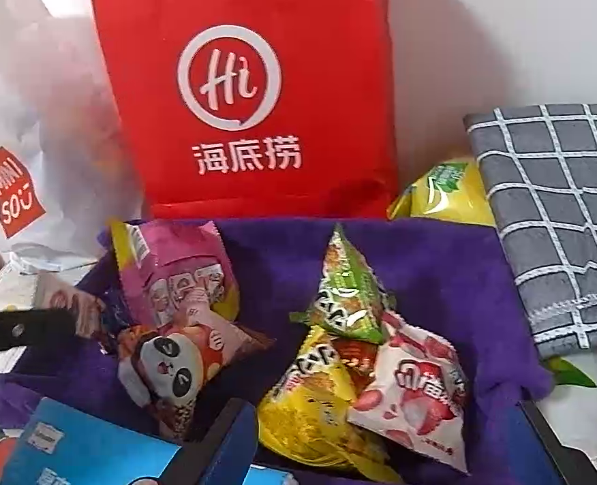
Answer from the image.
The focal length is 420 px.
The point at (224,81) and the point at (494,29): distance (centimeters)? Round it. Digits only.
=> 24
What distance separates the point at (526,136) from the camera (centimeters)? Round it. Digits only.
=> 31
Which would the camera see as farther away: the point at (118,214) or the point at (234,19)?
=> point at (118,214)
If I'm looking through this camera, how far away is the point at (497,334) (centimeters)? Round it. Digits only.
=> 21
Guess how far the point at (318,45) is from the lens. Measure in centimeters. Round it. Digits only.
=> 27
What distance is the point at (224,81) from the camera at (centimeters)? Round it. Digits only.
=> 30
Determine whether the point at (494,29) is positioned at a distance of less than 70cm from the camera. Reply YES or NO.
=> YES
